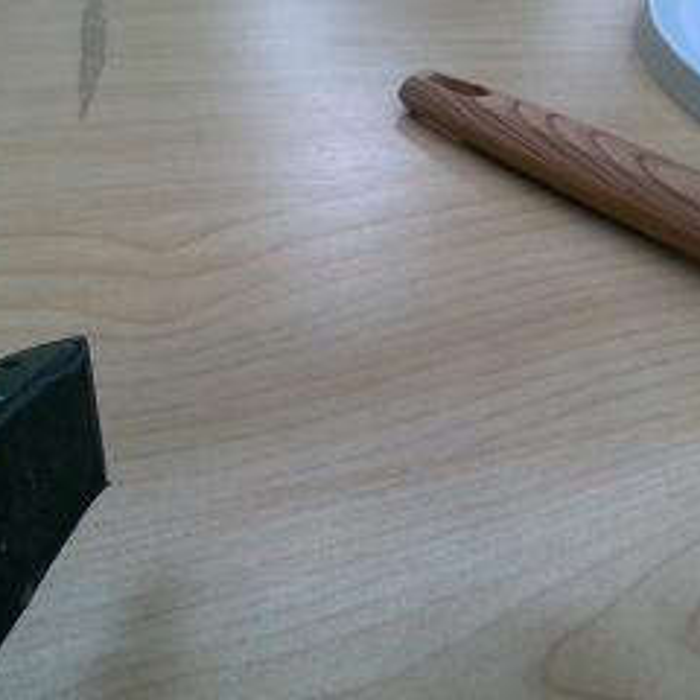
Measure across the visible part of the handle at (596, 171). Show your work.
Actual size ~ 1.8 cm
Opposite edges: (583, 199), (612, 139)
Size in pixels = sqrt((612 - 583)**2 + (199 - 139)**2) = 67 px
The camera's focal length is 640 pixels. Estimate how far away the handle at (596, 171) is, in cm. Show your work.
Distance = focal length * actual size / size in pixels = 640 * 1.8 / 67 = 17.2 cm
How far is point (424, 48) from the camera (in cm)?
24.1
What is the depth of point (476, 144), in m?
0.193
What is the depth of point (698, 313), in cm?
16.1
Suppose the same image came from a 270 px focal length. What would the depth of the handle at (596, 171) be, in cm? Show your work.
Distance = focal length * actual size / size in pixels = 270 * 1.8 / 67 = 7.3 cm
